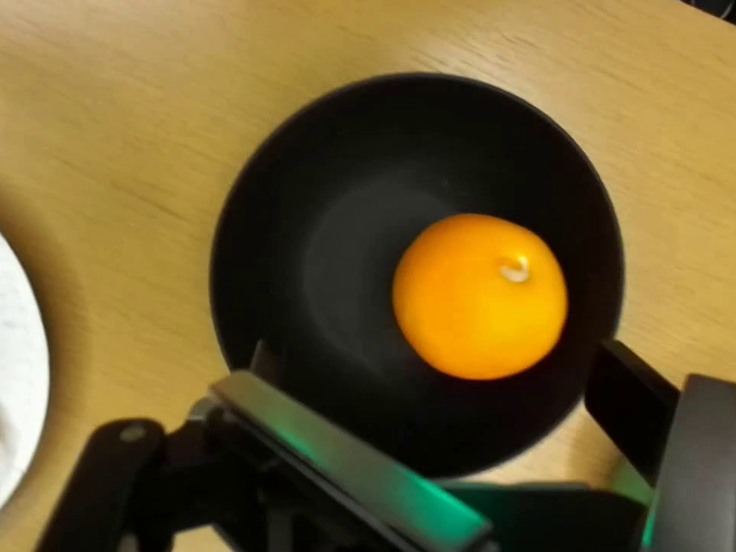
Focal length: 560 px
**Do you think the point at (x=696, y=228) or the point at (x=376, y=438) is closer to the camera?**
The point at (x=376, y=438).

**Which is farther from the spot the photo was taken from, the point at (x=3, y=66) or the point at (x=701, y=427)?**
The point at (x=3, y=66).

**how far away is the point at (x=564, y=136) from the camera in this shot**
9 in.

**how far away is the point at (x=666, y=64) from the camera in this shot**
12 in.

**How long would a straight line from the point at (x=376, y=438) to the point at (x=701, y=427) be?**
7 in.

**distance from camera to the point at (x=317, y=517)?**
3 in.

**Measure the point at (x=317, y=517) to the point at (x=696, y=228), straight line.**
12 in.

